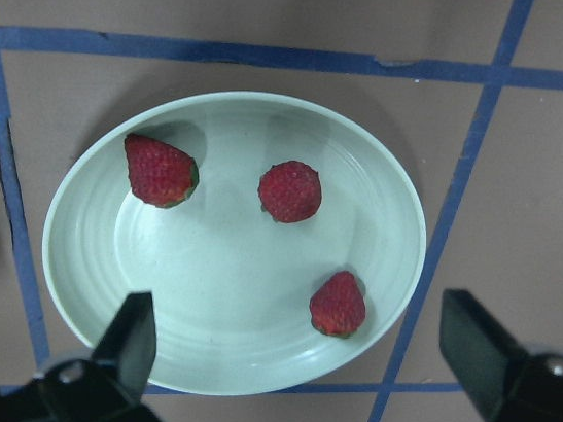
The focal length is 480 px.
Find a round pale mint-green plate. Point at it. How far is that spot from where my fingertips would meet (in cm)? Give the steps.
Where the fingertips would meet: pixel (297, 302), depth ≈ 15.9 cm
Round pale mint-green plate: pixel (232, 275), depth ≈ 27.7 cm
Ahead = object depth − fingertip depth = 27.7 − 15.9 = 11.8 cm
Right of the fingertips ≈ -2.9 cm
Down from the fingertips ≈ 1.3 cm
Distance = √(ahead² + right² + down²) = √(11.8² + (-2.9)² + 1.3²) = 12.2 cm
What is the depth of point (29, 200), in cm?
25.0
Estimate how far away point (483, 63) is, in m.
0.233
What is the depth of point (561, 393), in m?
0.092
